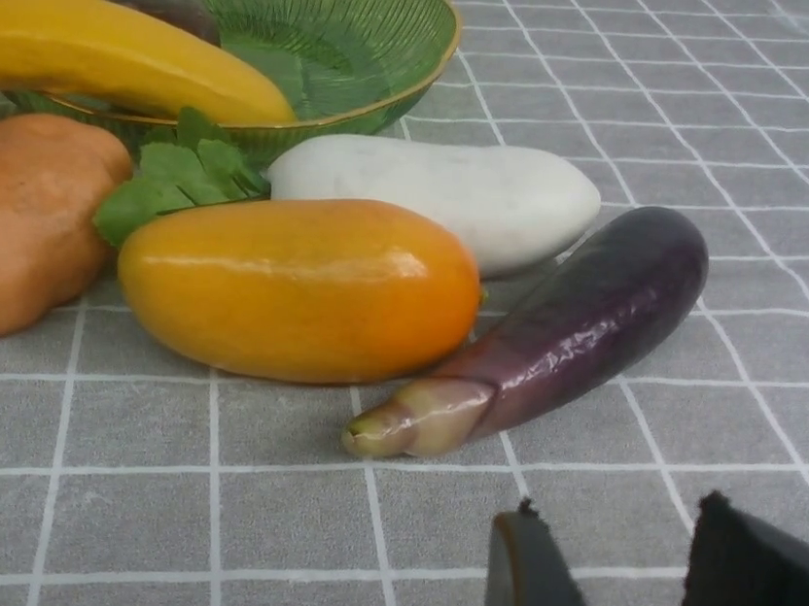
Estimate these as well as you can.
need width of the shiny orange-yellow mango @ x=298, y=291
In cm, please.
It's about 5.9 cm across.
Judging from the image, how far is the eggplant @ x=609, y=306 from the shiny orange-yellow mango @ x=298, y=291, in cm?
About 10.6 cm, straight-line.
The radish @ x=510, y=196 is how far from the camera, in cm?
That's 31.9 cm.
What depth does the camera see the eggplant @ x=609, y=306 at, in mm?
Approximately 291 mm.
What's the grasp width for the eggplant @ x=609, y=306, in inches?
Roughly 1.3 in.
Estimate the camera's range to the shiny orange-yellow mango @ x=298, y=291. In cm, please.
About 26.6 cm from the camera.
